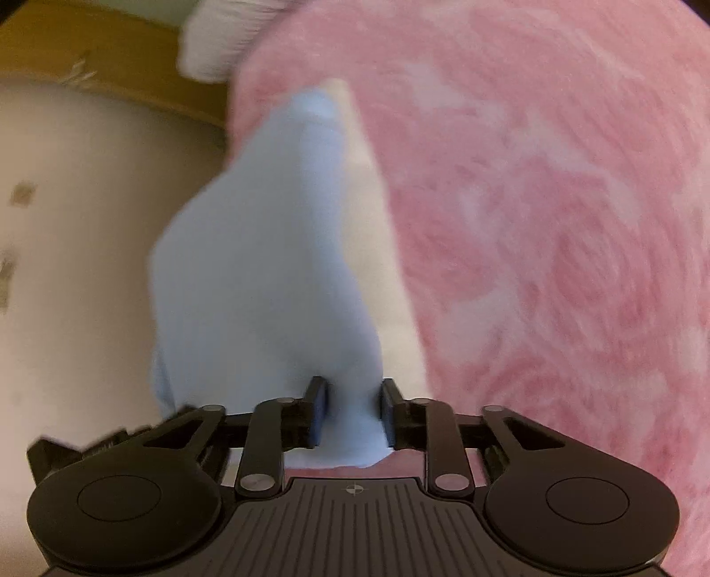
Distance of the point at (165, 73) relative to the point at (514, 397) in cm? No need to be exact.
About 166 centimeters
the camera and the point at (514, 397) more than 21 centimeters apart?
Nope
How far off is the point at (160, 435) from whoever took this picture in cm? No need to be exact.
About 7 centimeters
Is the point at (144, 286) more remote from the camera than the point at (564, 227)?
Yep
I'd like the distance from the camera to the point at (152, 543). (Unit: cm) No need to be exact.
About 4 centimeters
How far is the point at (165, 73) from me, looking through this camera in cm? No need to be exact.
About 103 centimeters
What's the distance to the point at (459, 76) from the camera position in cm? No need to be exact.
About 20 centimeters
